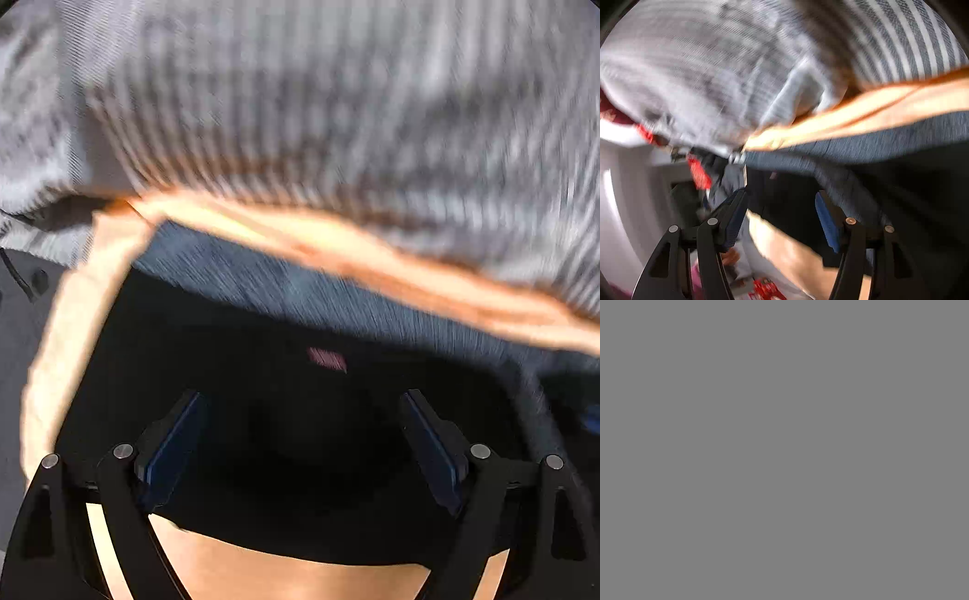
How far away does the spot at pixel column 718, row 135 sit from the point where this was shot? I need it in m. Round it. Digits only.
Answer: 0.34
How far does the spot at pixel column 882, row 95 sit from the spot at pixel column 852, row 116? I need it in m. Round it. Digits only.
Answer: 0.05
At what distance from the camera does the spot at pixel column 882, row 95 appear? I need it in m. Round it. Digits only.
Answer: 0.11
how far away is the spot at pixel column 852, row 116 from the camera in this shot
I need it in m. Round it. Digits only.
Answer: 0.14
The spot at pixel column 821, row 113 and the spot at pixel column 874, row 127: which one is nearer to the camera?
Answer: spot at pixel column 874, row 127
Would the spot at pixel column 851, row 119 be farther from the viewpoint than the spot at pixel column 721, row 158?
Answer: Nope
